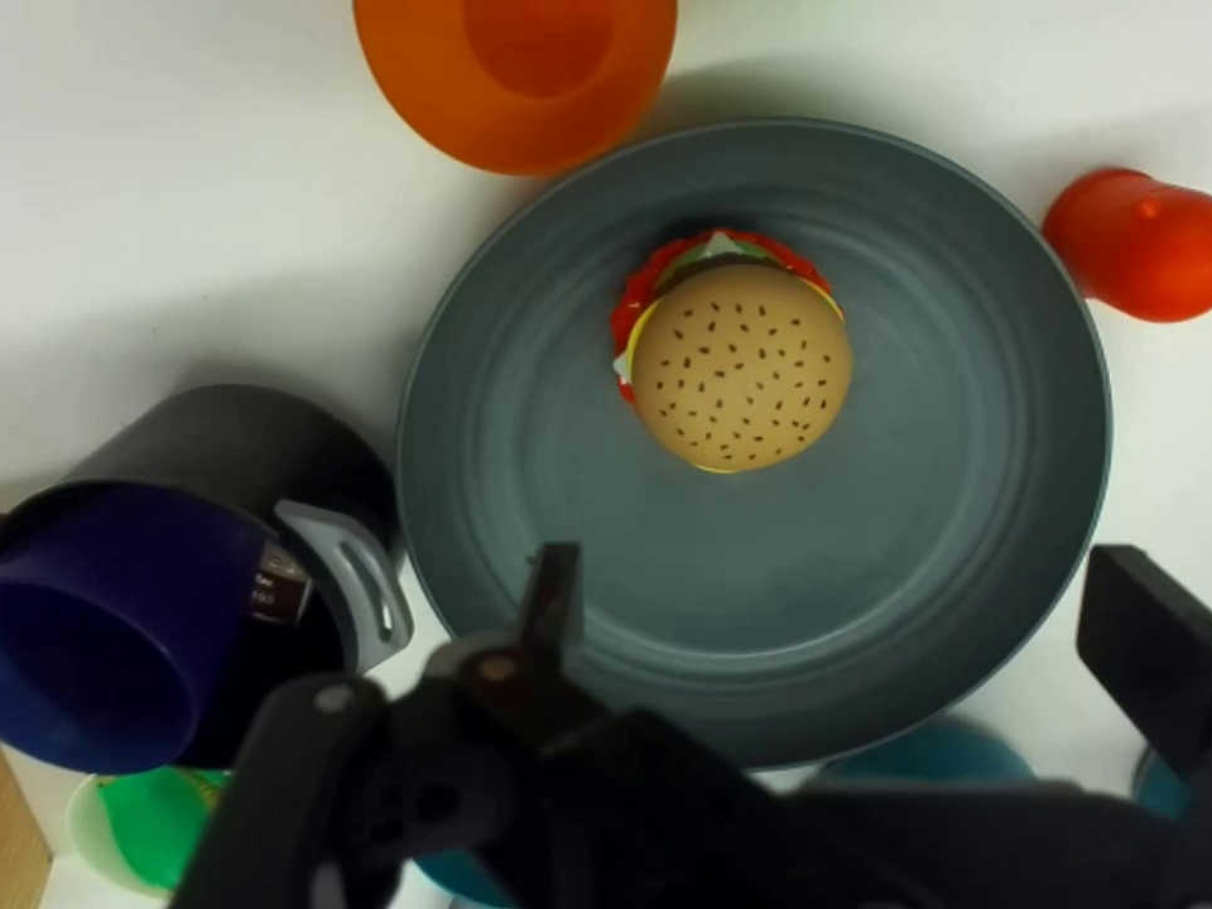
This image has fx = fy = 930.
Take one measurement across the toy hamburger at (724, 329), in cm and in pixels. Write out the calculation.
Actual size ≈ 7.9 cm
Endpoints: (701, 234), (759, 467)
Apparent size = √((759 - 701)² + (467 - 234)²) = 240 px
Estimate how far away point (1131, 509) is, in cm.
37.9
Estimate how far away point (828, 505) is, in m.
0.37
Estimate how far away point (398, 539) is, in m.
0.34
